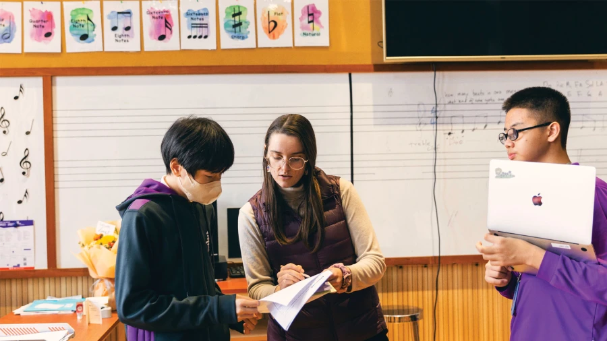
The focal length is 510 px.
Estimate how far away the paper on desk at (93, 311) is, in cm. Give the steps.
Endpoints: (88, 298), (93, 323)
Real size ≈ 11.3 cm
Size in pixels = √((93 − 88)² + (323 − 298)²) = 25 px
Distance from the camera = focal length × real size ÷ size in pixels = 510 × 11.3 ÷ 25 = 230.5 cm
